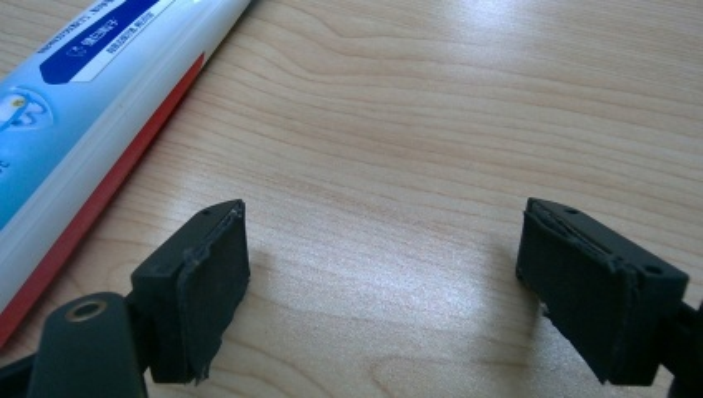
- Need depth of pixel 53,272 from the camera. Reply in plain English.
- That's 0.097 metres.
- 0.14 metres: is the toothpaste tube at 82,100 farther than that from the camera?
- nope
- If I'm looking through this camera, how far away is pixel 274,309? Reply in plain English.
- 0.100 metres, roughly.
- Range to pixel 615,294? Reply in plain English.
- I'd estimate 0.061 metres.
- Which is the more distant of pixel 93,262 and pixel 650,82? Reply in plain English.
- That would be pixel 650,82.
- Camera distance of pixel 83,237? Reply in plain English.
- Roughly 0.111 metres from the viewpoint.
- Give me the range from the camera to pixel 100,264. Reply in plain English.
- Roughly 0.107 metres.
